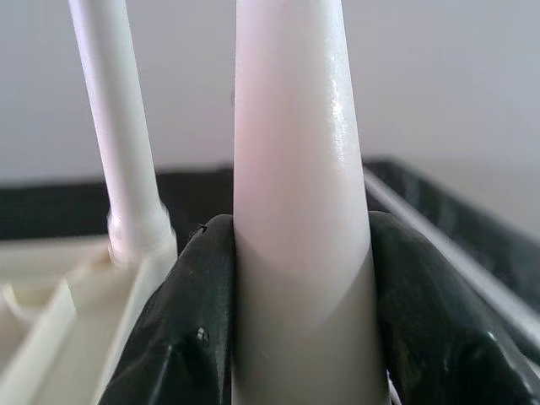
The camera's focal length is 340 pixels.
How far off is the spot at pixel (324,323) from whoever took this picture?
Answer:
6.7 centimetres
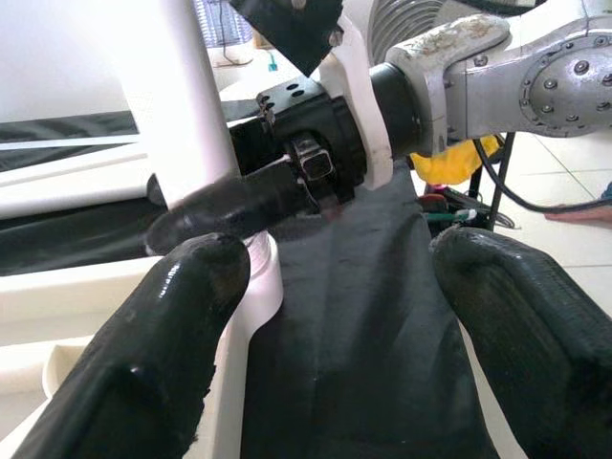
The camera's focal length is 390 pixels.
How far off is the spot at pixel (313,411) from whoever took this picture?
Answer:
20.5 centimetres
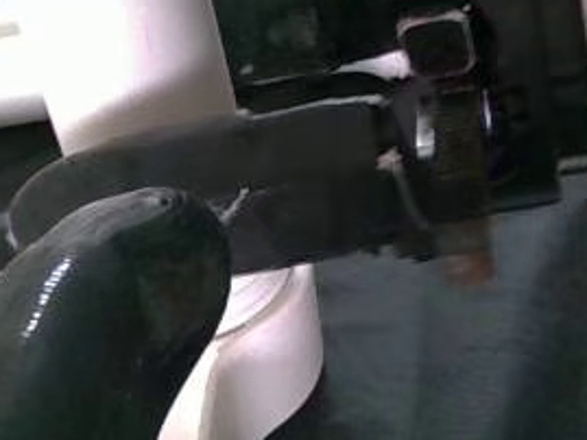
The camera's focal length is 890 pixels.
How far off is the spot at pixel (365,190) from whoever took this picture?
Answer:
13.8 centimetres
